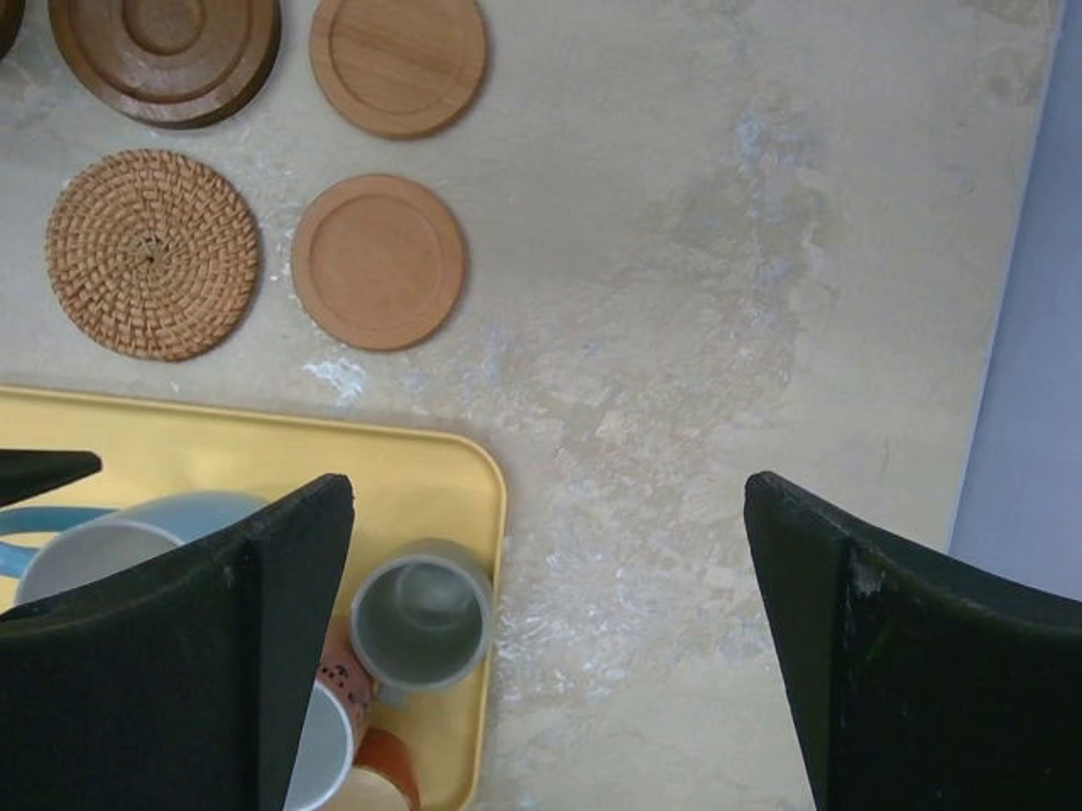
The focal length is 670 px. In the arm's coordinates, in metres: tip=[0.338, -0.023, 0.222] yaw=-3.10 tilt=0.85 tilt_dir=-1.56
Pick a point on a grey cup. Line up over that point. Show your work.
Grey cup: pixel (423, 609)
Spot straight below the gripper: (538, 426)
Error right in the image ≈ -0.063 m
Error up in the image ≈ -0.098 m
Image right, in the arm's axes = (cos(yaw), sin(yaw)) = (cos(-3.10), sin(-3.10)) = (-0.999, -0.042)
Image up, in the arm's axes = (-sin(yaw), cos(yaw)) = (0.042, -0.999)
Move = error right × image right + error up × image up = -0.063 × (-0.999, -0.042) + (-0.098) × (0.042, -0.999) = (0.059, 0.101) m
New position = tip + move = (0.338, -0.023) + (0.059, 0.101) = (0.397, 0.078) m
Length of the move = √(0.059² + 0.101²) = 0.117 m
Lined up before the move (within 0.02 m)? 0.117 ≥ 0.02, so no
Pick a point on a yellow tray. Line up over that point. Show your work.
Yellow tray: pixel (423, 482)
Spot straight below the gripper: (538, 426)
Error right in the image ≈ -0.061 m
Error up in the image ≈ -0.029 m
Image right, in the arm's axes = (cos(yaw), sin(yaw)) = (cos(-3.10), sin(-3.10)) = (-0.999, -0.042)
Image up, in the arm's axes = (-sin(yaw), cos(yaw)) = (0.042, -0.999)
Move = error right × image right + error up × image up = -0.061 × (-0.999, -0.042) + (-0.029) × (0.042, -0.999) = (0.060, 0.032) m
New position = tip + move = (0.338, -0.023) + (0.060, 0.032) = (0.398, 0.009) m
Length of the move = √(0.060² + 0.032²) = 0.068 m
Lined up before the move (within 0.02 m)? 0.068 ≥ 0.02, so no
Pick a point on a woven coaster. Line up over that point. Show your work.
Woven coaster: pixel (153, 249)
Spot straight below the gripper: (538, 426)
Error right in the image ≈ -0.198 m
Error up in the image ≈ 0.094 m
Image right, in the arm's axes = (cos(yaw), sin(yaw)) = (cos(-3.10), sin(-3.10)) = (-0.999, -0.042)
Image up, in the arm's axes = (-sin(yaw), cos(yaw)) = (0.042, -0.999)
Move = error right × image right + error up × image up = -0.198 × (-0.999, -0.042) + 0.094 × (0.042, -0.999) = (0.202, -0.086) m
New position = tip + move = (0.338, -0.023) + (0.202, -0.086) = (0.540, -0.109) m
Length of the move = √(0.202² + (-0.086)²) = 0.220 m
Lined up before the move (within 0.02 m)? 0.220 ≥ 0.02, so no
